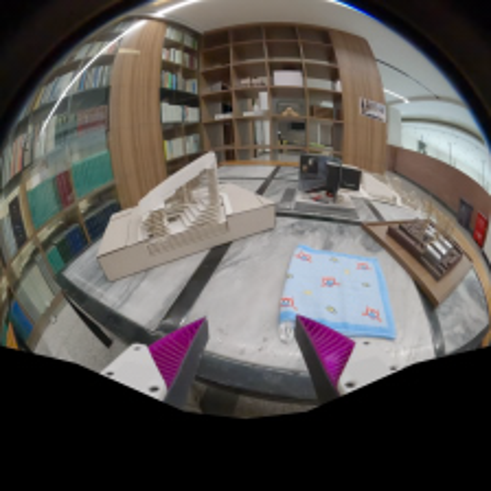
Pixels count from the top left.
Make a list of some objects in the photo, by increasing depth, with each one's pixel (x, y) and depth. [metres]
light blue cloth: [347, 294]; 0.360 m
white architectural model: [189, 211]; 0.530 m

